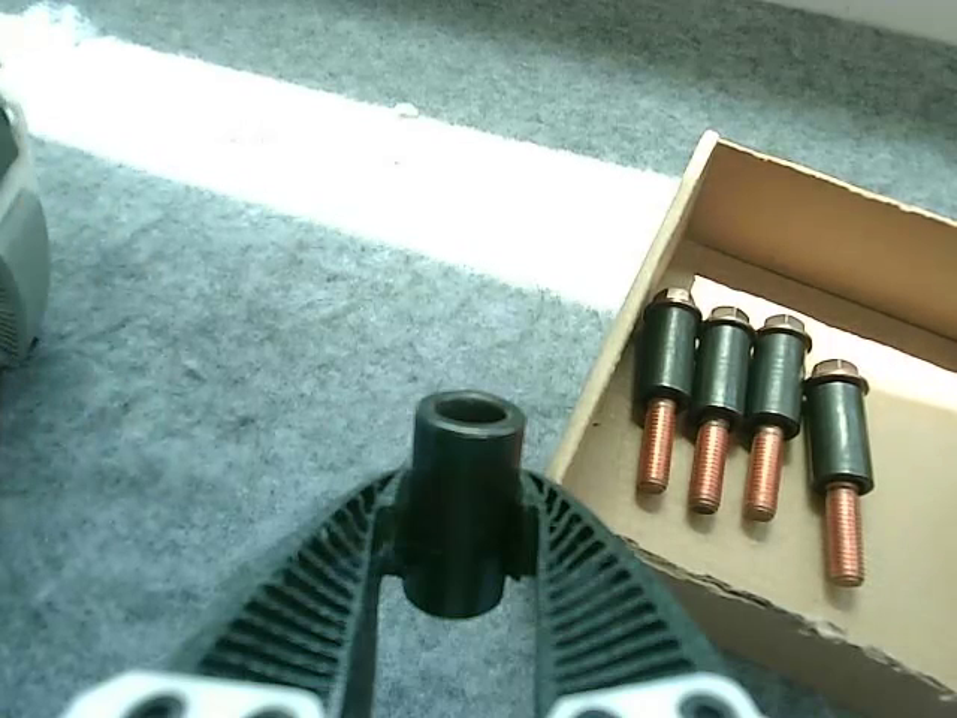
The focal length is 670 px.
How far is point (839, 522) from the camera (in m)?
0.206
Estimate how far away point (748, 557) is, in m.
0.208
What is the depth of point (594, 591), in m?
0.093
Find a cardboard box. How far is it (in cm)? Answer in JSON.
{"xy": [776, 225], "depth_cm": 25.6}
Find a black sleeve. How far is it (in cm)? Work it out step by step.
Position in the image: (467, 449)
Edge pixels: (452, 618), (473, 391)
Size in pixels = √((473 − 452)² + (618 − 391)²) = 228 px
Real size ≈ 3.9 cm
Distance from the camera = focal length × real size / size in pixels = 670 × 3.9 / 228 = 11.5 cm
